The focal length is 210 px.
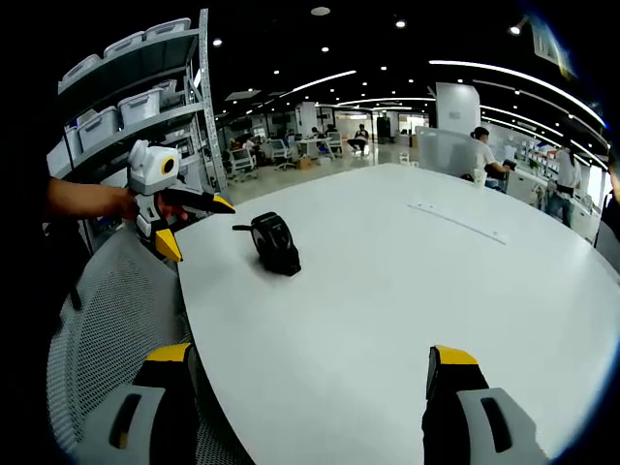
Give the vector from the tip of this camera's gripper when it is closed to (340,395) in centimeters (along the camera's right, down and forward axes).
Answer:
(2.1, 8.1, 3.1)

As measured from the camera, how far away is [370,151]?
4553 millimetres

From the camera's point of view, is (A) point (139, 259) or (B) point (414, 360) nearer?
(B) point (414, 360)

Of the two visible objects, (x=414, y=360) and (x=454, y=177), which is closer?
(x=414, y=360)

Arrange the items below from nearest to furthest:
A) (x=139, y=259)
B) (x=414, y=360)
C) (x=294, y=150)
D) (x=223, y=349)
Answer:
1. (x=414, y=360)
2. (x=223, y=349)
3. (x=139, y=259)
4. (x=294, y=150)

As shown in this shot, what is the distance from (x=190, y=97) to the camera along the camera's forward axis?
1.349 m

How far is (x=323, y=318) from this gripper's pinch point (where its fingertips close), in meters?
0.120

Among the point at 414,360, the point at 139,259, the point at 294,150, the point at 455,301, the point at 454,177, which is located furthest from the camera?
the point at 294,150

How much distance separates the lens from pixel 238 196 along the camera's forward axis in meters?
3.197

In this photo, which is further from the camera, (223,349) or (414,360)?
(223,349)

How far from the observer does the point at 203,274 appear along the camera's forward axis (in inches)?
13.26

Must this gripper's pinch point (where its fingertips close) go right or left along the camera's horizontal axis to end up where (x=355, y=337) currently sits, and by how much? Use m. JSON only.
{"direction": "right", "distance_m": 0.043}

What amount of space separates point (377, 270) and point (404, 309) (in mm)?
84

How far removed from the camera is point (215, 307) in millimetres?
266

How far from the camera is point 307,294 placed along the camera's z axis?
0.911 ft

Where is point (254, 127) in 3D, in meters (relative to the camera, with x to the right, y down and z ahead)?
(-1.633, -3.262, 4.793)

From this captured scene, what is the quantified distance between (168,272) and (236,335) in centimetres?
23.5

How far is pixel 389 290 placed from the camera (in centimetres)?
26.9

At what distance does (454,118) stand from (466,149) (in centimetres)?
354.5

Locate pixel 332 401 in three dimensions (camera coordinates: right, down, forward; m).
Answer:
(0.018, 0.146, 0.152)

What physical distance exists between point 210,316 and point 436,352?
27.2 centimetres

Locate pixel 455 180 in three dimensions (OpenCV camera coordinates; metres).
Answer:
(0.655, -0.301, 0.746)

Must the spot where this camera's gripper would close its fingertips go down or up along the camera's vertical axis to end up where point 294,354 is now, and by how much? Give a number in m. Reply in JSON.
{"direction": "down", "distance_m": 0.057}

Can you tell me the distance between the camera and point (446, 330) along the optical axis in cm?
19.7

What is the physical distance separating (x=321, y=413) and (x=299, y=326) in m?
0.109

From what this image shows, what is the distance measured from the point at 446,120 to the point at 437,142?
361.1cm

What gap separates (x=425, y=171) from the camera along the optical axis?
0.877 m
